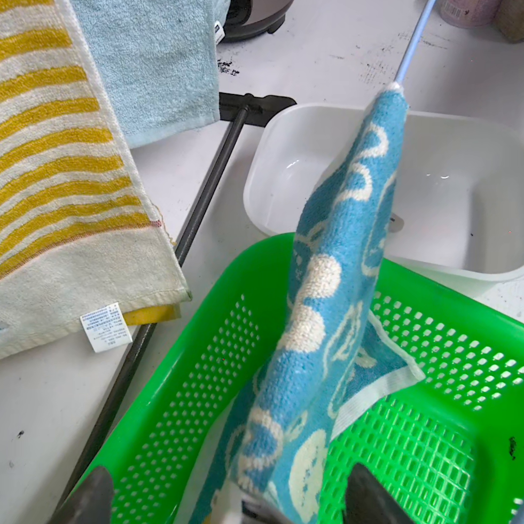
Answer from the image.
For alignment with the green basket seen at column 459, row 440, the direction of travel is right.
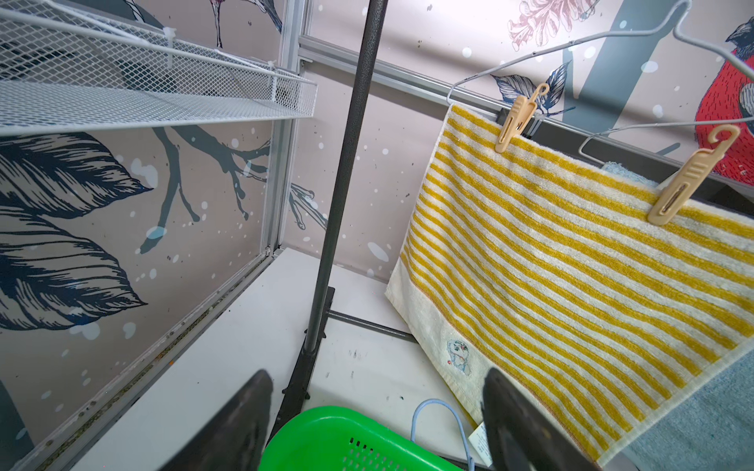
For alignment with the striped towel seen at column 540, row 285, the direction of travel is right.
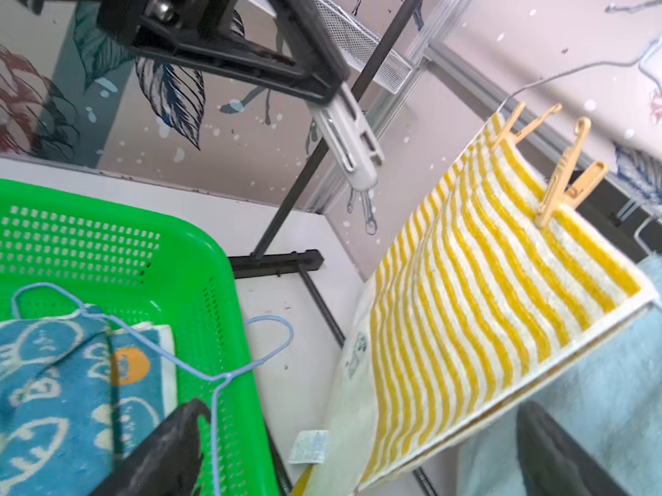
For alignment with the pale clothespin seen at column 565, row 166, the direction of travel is right.
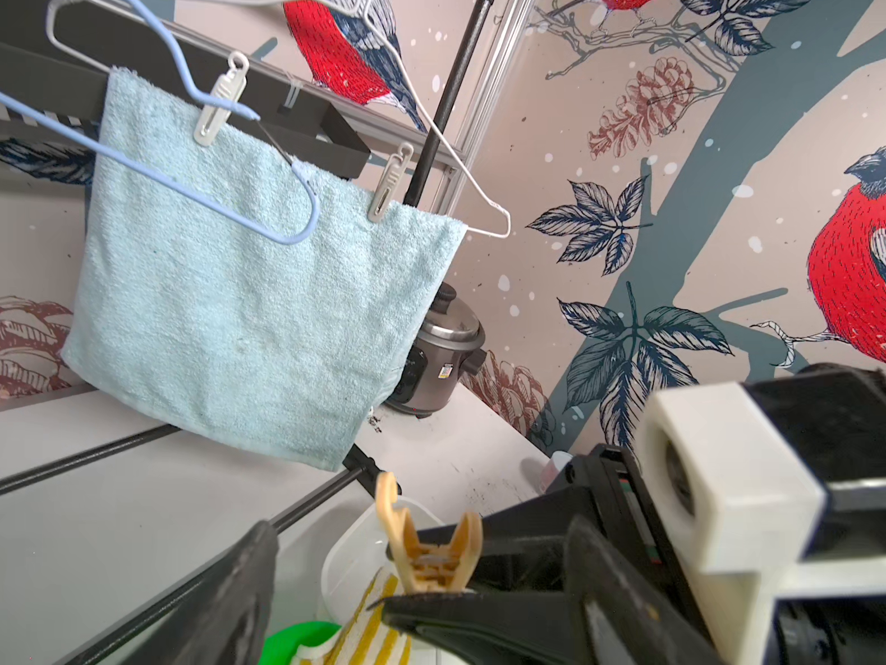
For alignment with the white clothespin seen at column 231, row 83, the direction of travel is left.
